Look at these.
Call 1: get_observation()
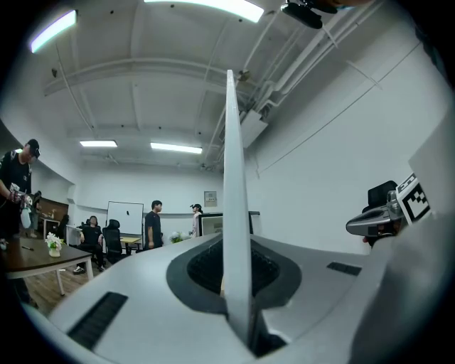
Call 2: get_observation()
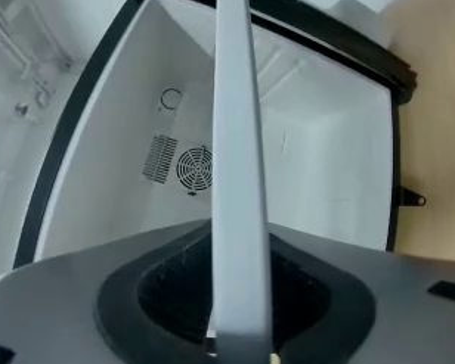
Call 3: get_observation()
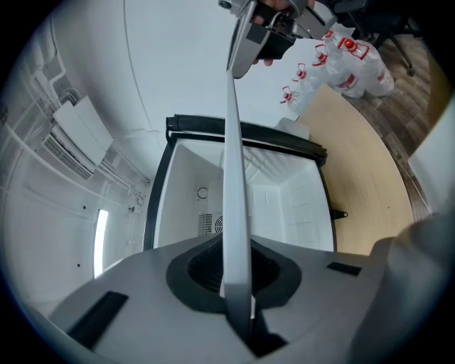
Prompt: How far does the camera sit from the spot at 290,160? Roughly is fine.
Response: around 0.3 m

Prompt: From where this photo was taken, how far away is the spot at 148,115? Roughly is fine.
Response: around 1.3 m

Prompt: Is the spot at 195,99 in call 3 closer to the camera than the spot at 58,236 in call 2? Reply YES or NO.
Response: NO

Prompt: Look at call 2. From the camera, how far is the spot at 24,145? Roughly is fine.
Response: around 2.4 m

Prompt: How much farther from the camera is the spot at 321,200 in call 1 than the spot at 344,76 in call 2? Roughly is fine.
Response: 1.0 m

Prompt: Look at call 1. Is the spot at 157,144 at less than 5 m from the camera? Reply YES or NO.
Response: YES

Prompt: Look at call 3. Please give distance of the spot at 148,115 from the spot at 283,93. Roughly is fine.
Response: around 1.8 m

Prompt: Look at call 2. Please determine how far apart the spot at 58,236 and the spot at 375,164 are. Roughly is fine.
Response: around 0.4 m

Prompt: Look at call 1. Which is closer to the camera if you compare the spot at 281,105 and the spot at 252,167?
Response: the spot at 281,105

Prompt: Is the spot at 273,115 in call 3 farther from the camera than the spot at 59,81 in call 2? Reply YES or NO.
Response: NO

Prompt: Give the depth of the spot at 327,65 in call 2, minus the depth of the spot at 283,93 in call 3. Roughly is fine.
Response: -0.6 m

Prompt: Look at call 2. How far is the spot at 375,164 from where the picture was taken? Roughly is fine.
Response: around 0.3 m

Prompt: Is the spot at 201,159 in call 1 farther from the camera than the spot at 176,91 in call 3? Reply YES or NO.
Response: YES

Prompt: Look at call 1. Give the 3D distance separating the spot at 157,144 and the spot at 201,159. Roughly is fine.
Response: around 1.7 m

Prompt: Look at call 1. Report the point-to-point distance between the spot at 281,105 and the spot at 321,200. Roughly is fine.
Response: around 2.1 m

